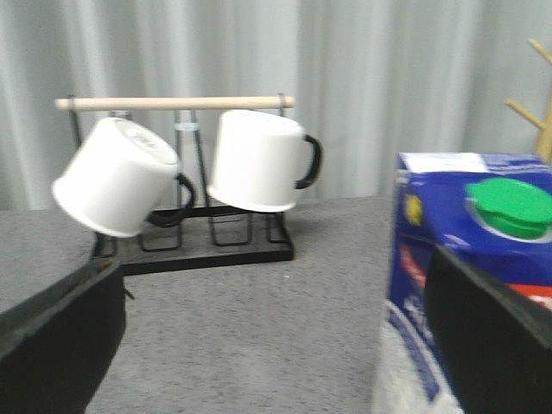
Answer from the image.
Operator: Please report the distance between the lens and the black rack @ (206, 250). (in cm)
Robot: The camera is 50.9 centimeters from the black rack @ (206, 250).
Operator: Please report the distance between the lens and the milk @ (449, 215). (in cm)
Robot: The camera is 18.6 centimeters from the milk @ (449, 215).
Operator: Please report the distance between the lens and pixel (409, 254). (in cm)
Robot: The camera is 22.4 centimeters from pixel (409, 254).
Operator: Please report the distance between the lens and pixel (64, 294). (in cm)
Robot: The camera is 7.6 centimeters from pixel (64, 294).
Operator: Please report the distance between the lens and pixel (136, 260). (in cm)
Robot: The camera is 48.4 centimeters from pixel (136, 260).
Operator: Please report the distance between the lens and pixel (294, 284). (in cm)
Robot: The camera is 46.0 centimeters from pixel (294, 284).
